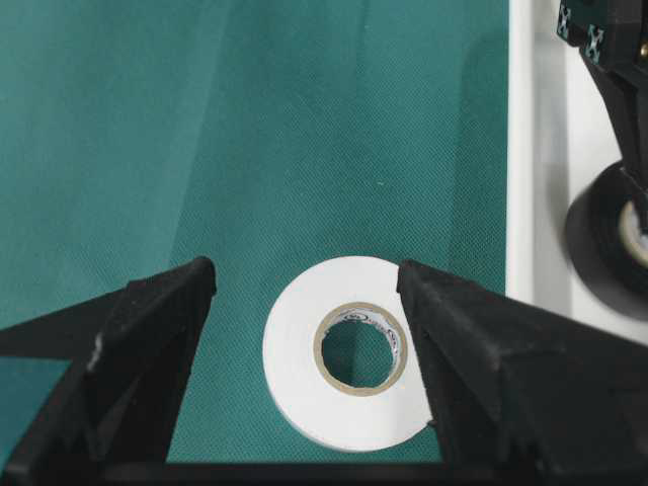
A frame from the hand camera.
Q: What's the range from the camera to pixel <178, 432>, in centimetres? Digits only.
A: 25.7
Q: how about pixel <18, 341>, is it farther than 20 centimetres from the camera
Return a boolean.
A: false
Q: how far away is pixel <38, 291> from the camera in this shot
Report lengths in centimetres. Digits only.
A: 27.4
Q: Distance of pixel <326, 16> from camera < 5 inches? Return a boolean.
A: false
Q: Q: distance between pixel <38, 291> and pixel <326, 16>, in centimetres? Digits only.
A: 19.0
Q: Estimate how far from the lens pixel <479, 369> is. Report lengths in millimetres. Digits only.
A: 102
